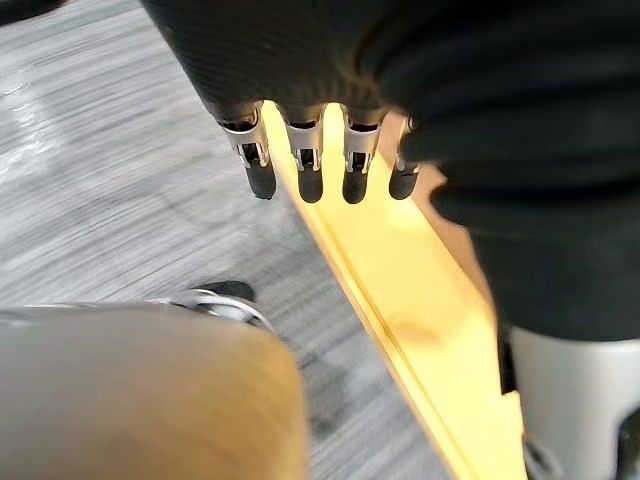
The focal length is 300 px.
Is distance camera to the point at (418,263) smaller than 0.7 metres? yes
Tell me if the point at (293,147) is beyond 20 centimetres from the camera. no
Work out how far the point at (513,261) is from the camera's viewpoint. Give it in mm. roughly 59 millimetres
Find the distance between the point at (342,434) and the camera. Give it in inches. roughly 22.2 inches
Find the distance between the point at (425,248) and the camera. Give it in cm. roughly 42.1 centimetres
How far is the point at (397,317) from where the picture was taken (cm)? roughly 39.9 centimetres
